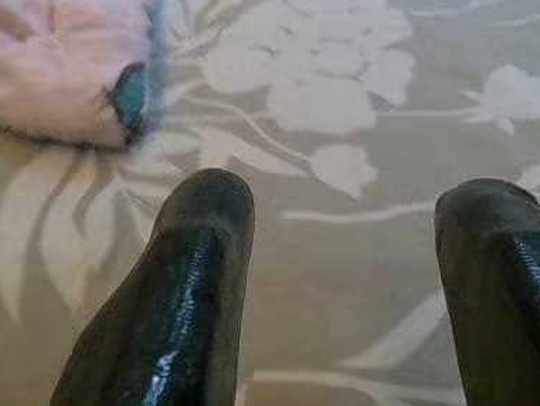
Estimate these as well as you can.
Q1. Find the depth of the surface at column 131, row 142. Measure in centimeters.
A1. Approximately 25.9cm.

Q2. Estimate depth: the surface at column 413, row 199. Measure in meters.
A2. About 0.240m from the camera.

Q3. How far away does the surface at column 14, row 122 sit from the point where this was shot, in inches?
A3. I'd estimate 9.8in.

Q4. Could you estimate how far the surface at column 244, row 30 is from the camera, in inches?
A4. Looks like 12.0in.

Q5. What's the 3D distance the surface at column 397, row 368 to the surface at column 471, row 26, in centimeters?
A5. The distance is about 19.6cm.

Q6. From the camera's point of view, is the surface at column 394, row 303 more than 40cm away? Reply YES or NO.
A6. NO

